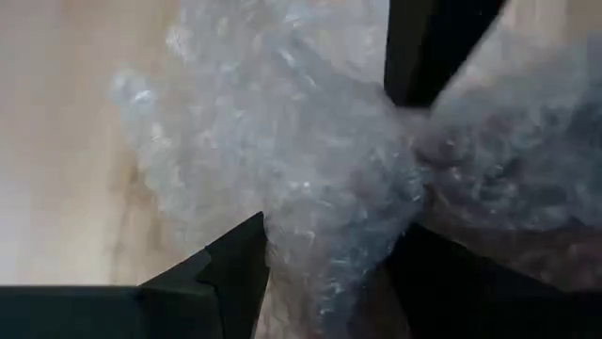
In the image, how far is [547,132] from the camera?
9.8cm

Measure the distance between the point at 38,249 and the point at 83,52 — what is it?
9.0cm

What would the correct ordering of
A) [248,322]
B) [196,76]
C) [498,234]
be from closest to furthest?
[248,322], [498,234], [196,76]

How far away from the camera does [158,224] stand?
0.430ft

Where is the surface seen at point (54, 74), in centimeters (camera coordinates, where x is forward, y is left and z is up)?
(13.5, 11.2, 4.4)

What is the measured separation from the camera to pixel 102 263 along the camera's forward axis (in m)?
0.133

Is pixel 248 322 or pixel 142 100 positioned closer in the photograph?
pixel 248 322

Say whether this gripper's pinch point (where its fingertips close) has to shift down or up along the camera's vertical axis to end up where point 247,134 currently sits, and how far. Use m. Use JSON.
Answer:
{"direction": "up", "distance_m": 0.034}

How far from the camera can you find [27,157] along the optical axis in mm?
134

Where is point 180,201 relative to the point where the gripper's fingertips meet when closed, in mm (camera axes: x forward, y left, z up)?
(16, 61, 7)

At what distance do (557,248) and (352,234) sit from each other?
0.214 feet

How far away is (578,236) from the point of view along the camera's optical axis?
93mm

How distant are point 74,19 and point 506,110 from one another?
7.11 inches

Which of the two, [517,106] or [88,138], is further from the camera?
[88,138]

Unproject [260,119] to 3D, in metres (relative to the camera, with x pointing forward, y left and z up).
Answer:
(0.114, 0.016, 0.020)

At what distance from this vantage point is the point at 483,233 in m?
0.098

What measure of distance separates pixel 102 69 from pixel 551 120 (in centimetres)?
17.6

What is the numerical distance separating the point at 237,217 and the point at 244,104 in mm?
43

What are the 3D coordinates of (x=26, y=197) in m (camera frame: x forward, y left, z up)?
(0.134, 0.123, -0.011)

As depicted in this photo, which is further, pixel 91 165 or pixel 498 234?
pixel 91 165

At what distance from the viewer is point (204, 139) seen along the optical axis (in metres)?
0.124

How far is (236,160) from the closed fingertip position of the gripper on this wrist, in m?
0.043

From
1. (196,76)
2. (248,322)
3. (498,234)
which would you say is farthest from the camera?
(196,76)

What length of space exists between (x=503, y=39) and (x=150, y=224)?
159mm

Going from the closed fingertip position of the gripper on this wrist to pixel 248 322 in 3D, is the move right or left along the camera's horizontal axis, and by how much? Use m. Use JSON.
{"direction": "left", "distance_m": 0.023}

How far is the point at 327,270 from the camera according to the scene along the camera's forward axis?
0.091 m

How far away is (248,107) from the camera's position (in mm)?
118
